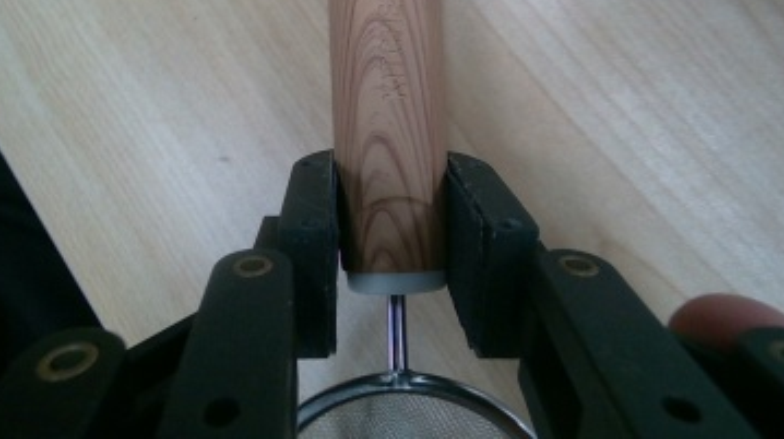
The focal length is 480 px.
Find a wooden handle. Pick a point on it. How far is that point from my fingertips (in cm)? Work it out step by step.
Where the fingertips would meet: at (398, 213), depth ~ 11.2 cm
Wooden handle: at (387, 46), depth ~ 8.8 cm
Forward = object depth - fingertip depth = 8.8 - 11.2 = -2.4 cm
Right of the fingertips ~ -0.4 cm
Down from the fingertips ~ -3.3 cm
Distance = sqrt(forward**2 + right**2 + down**2) = sqrt((-2.4)**2 + (-0.4)**2 + (-3.3)**2) = 4.1 cm
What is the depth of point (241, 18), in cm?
12.4
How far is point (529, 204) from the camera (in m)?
0.11
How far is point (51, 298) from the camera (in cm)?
22.4
